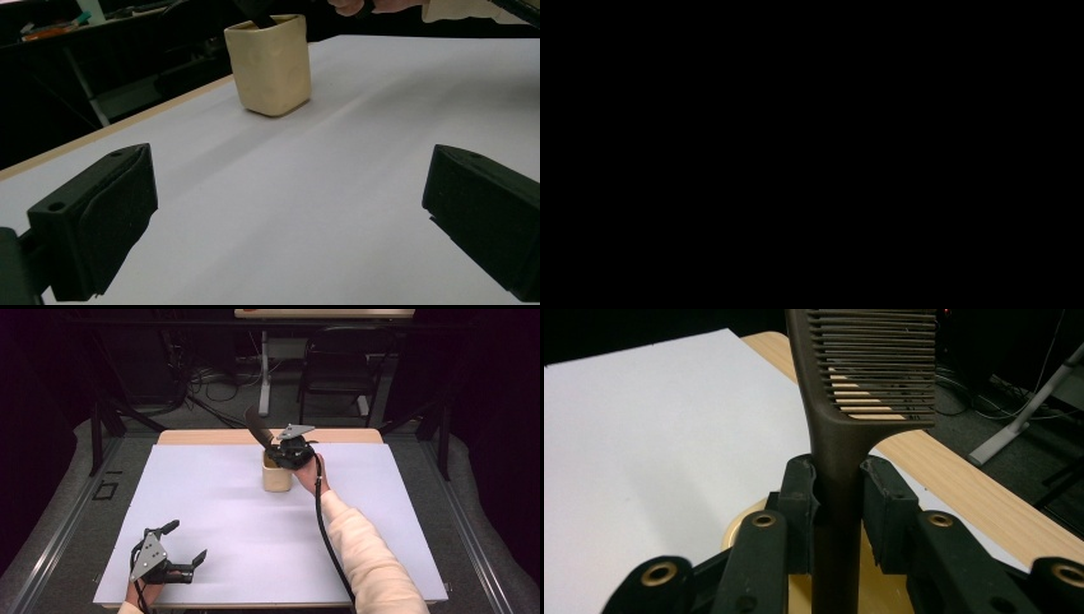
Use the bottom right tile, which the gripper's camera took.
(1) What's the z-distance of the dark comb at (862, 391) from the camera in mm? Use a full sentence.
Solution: In this image, the depth of the dark comb at (862, 391) is roughly 95 millimeters.
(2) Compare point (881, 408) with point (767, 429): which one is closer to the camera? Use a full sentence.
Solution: Of point (881, 408) and point (767, 429), the one in front from the camera's view is point (881, 408).
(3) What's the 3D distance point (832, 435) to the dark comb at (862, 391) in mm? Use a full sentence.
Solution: A string stretched from point (832, 435) to the dark comb at (862, 391) would measure 19 millimeters.
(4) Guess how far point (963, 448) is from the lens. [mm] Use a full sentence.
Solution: Point (963, 448) appears at a camera distance of 1297 millimeters.
